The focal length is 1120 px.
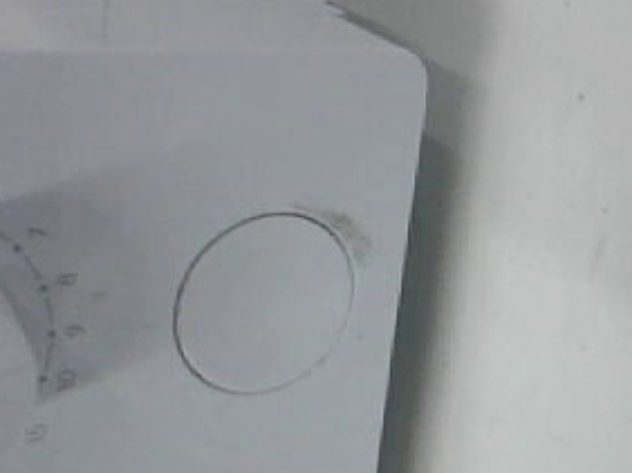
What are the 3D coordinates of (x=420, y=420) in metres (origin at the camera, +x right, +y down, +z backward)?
(0.023, 0.040, -0.241)

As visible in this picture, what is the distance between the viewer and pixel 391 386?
0.251m

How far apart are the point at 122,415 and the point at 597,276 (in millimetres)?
85

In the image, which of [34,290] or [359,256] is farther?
[359,256]

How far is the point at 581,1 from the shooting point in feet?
0.621

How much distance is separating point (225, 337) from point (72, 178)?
0.042 meters

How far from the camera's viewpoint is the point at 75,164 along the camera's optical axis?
176 millimetres

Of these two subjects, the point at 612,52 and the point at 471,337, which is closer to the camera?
the point at 612,52

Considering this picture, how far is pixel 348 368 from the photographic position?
21.6 cm

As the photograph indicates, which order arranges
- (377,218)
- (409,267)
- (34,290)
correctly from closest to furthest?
(34,290)
(377,218)
(409,267)

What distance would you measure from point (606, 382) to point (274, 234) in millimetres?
62

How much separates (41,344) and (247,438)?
4.7cm

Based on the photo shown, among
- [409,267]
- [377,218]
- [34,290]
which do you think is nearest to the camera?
[34,290]

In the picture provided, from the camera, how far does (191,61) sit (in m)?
0.180

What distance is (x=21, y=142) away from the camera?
17.1cm

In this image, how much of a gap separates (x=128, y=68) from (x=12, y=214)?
29 mm

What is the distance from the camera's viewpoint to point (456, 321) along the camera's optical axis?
0.226 metres

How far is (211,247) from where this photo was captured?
0.192 m

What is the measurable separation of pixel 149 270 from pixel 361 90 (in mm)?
48

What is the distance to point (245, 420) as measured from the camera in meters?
0.209

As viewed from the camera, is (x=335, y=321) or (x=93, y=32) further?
(x=335, y=321)

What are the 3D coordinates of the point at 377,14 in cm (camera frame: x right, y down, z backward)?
(1.4, -4.9, -24.9)

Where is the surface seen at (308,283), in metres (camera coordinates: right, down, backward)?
(-0.001, 0.009, -0.204)
